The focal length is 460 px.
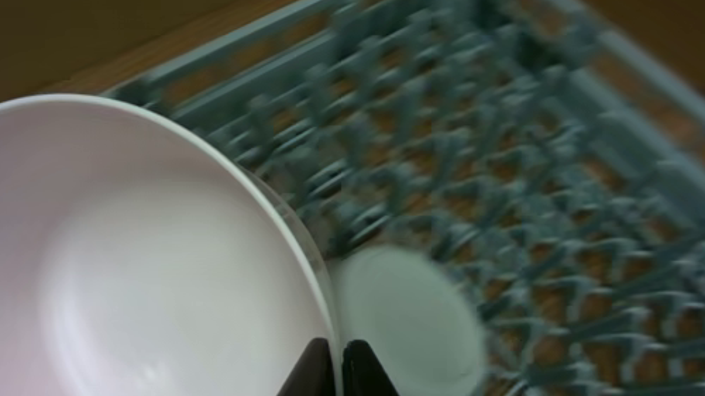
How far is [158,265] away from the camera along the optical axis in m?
0.136

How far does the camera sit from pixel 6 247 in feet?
0.426

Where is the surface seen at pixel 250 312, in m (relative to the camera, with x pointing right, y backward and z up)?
(-0.029, -0.128, -0.032)

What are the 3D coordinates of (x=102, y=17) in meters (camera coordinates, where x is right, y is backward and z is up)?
(-0.223, -0.396, 0.161)

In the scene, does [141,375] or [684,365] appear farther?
[684,365]

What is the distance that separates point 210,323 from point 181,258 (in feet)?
0.069

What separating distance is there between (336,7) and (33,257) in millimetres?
294

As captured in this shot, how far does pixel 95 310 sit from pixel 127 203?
0.036m

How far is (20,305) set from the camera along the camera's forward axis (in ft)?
0.438

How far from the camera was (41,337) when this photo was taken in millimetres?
136

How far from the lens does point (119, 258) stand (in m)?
0.138

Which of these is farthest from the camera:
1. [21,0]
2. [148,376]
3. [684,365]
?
[21,0]

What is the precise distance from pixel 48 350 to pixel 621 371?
328 millimetres

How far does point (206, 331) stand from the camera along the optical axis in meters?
0.133

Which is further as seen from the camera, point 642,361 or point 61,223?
point 642,361

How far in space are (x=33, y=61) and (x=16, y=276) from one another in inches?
13.74

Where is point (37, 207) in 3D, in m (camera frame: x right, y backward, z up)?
(-0.093, -0.131, -0.003)

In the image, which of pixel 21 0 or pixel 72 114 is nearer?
pixel 72 114

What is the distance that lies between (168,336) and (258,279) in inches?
1.41

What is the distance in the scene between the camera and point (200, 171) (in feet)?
0.417

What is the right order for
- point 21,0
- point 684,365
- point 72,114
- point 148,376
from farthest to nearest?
point 21,0 → point 684,365 → point 148,376 → point 72,114

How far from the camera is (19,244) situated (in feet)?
0.432

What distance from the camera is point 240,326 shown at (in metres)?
0.129
